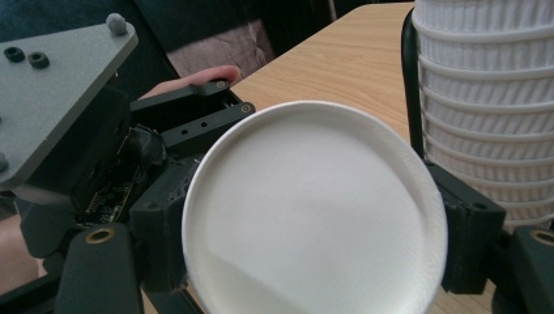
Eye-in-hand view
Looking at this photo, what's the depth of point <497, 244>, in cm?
It's roughly 7.1 centimetres from the lens.
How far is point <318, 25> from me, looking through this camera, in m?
The camera is 1.474 metres from point <318, 25>.
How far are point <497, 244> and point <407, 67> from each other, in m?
They're about 0.090 metres apart.
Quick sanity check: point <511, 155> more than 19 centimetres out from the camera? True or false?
false
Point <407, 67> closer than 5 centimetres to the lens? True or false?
false
